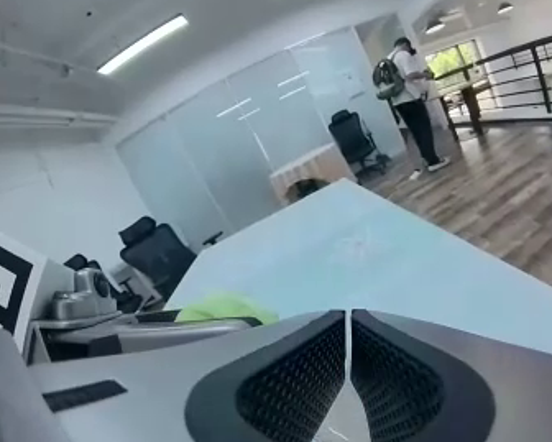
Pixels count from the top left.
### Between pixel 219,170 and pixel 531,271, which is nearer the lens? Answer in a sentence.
Pixel 531,271 sits closer.

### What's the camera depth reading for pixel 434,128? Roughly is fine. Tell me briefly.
About 3.5m.

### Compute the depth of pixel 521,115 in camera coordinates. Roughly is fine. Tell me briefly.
Somewhere near 1.9m.

